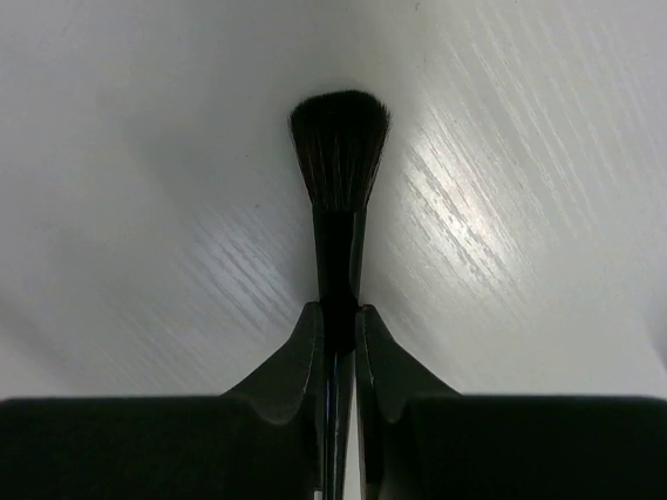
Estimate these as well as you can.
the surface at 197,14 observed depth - 11.6 cm
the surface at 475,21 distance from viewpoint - 11.4 cm
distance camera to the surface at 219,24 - 11.6 cm
